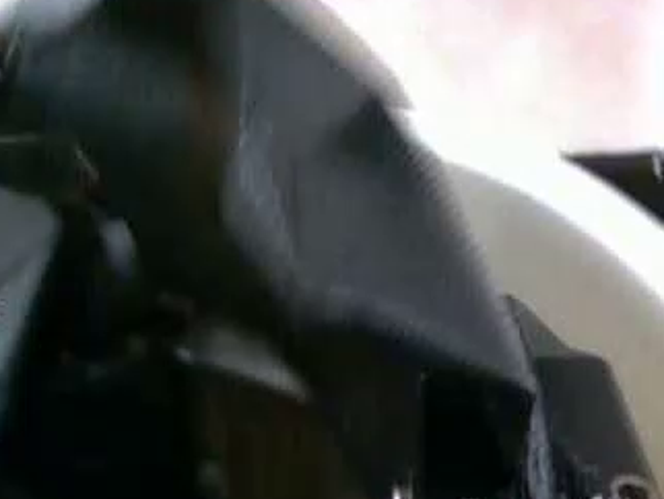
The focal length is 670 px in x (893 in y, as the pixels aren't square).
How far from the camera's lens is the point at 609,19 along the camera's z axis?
406mm

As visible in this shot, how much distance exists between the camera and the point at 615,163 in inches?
18.44

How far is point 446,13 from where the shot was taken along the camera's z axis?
429mm

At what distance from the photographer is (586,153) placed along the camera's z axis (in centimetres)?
46.9

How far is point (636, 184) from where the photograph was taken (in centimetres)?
47.2

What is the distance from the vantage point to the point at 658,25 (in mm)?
399
